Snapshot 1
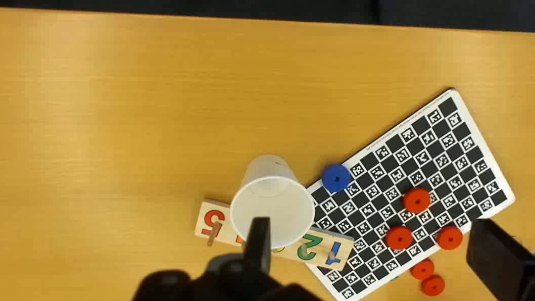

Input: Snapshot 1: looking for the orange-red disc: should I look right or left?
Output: right
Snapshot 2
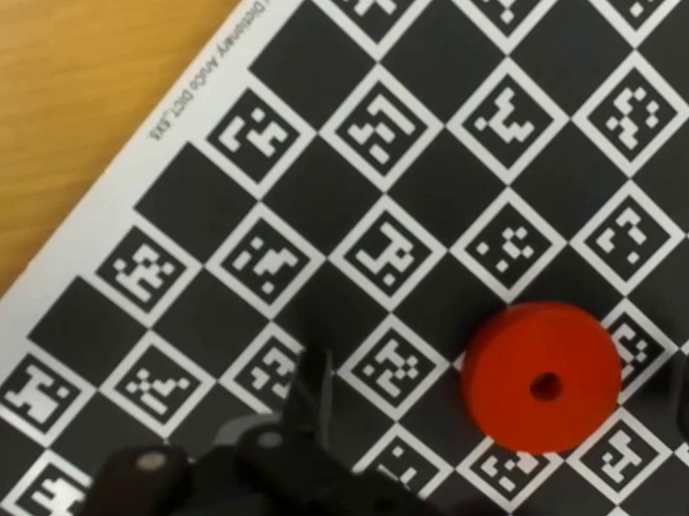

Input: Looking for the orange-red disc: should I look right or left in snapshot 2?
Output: right
